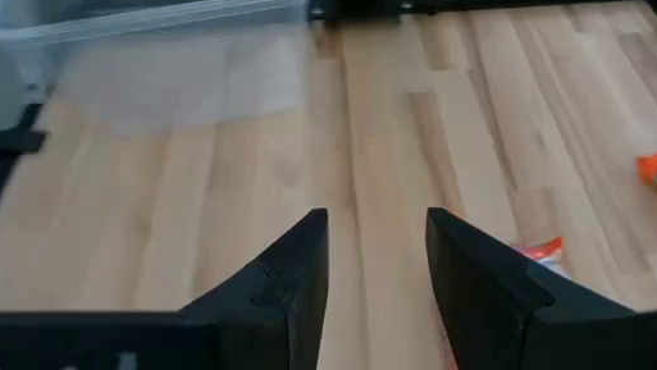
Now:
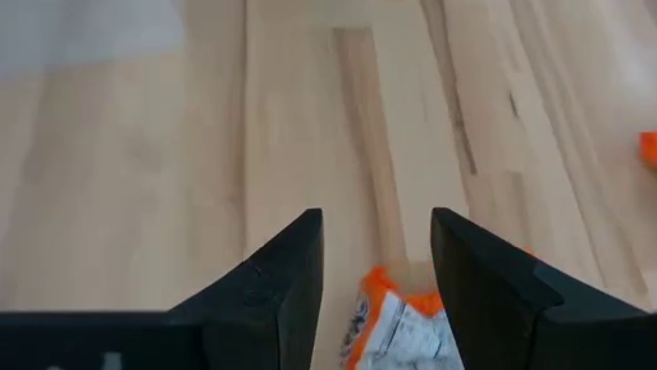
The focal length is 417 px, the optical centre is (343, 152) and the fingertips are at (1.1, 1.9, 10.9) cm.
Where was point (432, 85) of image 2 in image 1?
[481, 129]
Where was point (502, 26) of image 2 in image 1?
[529, 88]
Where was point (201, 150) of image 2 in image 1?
[323, 171]
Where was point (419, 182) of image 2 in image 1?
[477, 196]
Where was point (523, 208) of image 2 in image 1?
[553, 212]
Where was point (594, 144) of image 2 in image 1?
[604, 167]
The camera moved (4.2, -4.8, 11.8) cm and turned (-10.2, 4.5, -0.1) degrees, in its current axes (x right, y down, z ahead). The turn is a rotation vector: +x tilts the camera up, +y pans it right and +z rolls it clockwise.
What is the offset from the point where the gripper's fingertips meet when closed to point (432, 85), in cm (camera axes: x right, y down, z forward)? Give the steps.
Match in image 1: (481, 129)
Lens distortion: small
Without the rotation = (481, 129) rotated by (10.2, -4.5, 0.1) degrees = (449, 55)
Disparity in y = 55 − 85 = -30 px
Pixels from centre = 55 − 152 = -97 px
Depth = (focal length × move down − pixels from centre × move ahead) ÷ disparity = (417 × (-4.8) − (-97) × 11.8) ÷ (-30) = (-2001.6 − (-1144.6)) ÷ (-30) = -857 ÷ (-30) = 28.6 cm
Right of the camera = (x − centre x) × depth ÷ focal length = (432 − 343) × 28.6 ÷ 417 = 6.1 cm
Down from the camera = (y − centre y) × depth ÷ focal length = (85 − 152) × 28.6 ÷ 417 = -4.6 cm
From the fingertips = (right, down, depth) − fingertips = (6.1, -4.6, 28.6) − (1.1, 1.9, 10.9) = (5.0, -6.5, 17.7) cm
If I closed now, would that point be between the fingertips? no
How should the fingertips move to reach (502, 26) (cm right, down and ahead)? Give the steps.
Match in image 1: (529, 88)
Lens distortion: small, but there's too little parallax to triangulate reliably
Depth ≈ 31.2 cm
Right of the camera = (x − centre x) × depth ÷ focal length = (502 − 343) × 31.2 ÷ 417 = 11.9 cm
Down from the camera = (y − centre y) × depth ÷ focal length = (26 − 152) × 31.2 ÷ 417 = -9.4 cm
From the fingertips = (right, down, depth) − fingertips = (11.9, -9.4, 31.2) − (1.1, 1.9, 10.9) = (10.8, -11.3, 20.3) cm
If I closed now, would that point be between the fingertips? no
